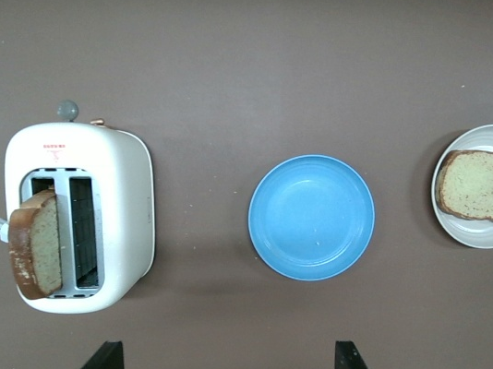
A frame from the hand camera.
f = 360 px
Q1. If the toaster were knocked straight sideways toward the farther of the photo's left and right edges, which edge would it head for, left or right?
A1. right

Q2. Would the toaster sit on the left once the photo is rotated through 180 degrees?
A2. no

